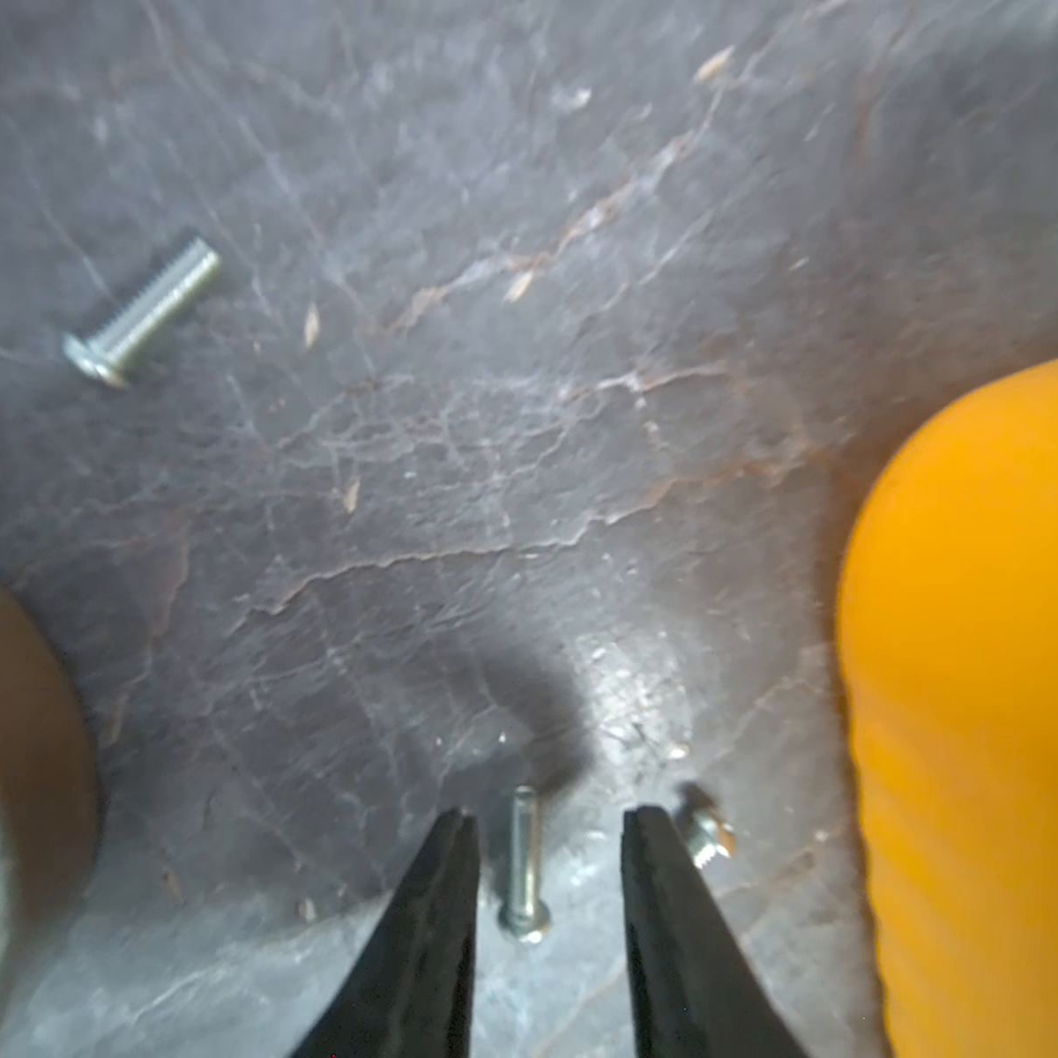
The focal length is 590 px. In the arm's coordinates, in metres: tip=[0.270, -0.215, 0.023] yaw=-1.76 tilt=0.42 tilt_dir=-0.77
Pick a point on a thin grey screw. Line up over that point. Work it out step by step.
Thin grey screw: at (101, 354)
Spot straight below the gripper: (521, 801)
Gap right in the picture ≈ -0.061 m
Gap up in the picture ≈ 0.073 m
Picture right, in the arm's axes = (cos(yaw), sin(yaw)) = (cos(-1.76), sin(-1.76)) = (-0.188, -0.982)
Picture up, in the arm's axes = (-sin(yaw), cos(yaw)) = (0.982, -0.188)
Move = gap right × picture right + gap up × picture up = -0.061 × (-0.188, -0.982) + 0.073 × (0.982, -0.188) = (0.083, 0.046) m
Target = tip + move = (0.270, -0.215) + (0.083, 0.046) = (0.353, -0.169) m
Length of the move = √(0.083² + 0.046²) = 0.095 m
Lined up to begin with (within 0.02 m)? 0.095 ≥ 0.02, so no
